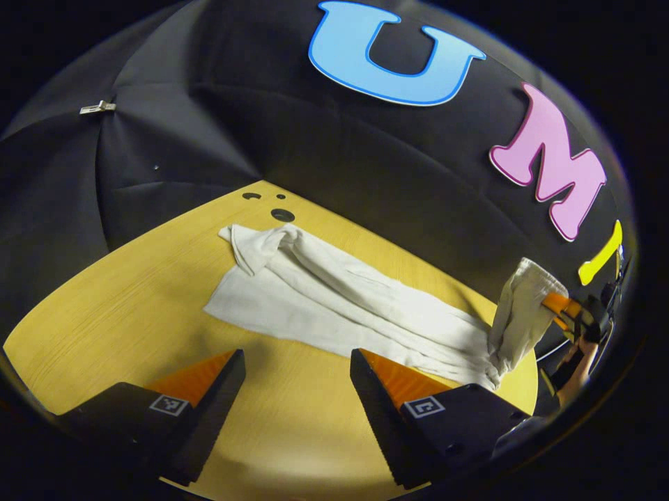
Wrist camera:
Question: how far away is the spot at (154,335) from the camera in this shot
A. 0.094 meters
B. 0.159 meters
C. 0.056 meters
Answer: B

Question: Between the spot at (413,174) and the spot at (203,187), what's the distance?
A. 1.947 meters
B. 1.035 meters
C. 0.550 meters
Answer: C

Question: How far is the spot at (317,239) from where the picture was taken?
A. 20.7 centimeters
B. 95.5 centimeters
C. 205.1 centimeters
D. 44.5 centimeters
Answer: D

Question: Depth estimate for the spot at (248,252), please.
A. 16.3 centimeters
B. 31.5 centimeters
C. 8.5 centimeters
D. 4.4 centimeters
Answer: B

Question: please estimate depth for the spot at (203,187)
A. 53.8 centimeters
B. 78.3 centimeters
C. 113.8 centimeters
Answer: A

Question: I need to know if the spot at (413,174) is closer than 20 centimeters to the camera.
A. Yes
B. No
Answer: B

